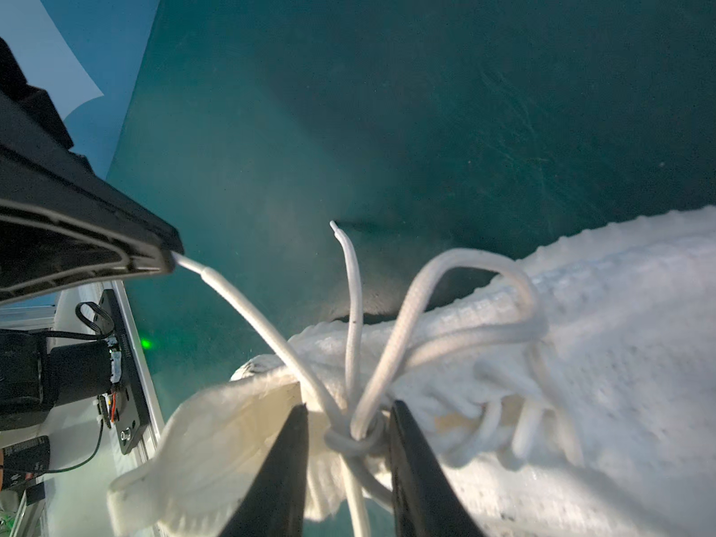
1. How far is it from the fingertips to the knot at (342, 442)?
Approx. 7 millimeters
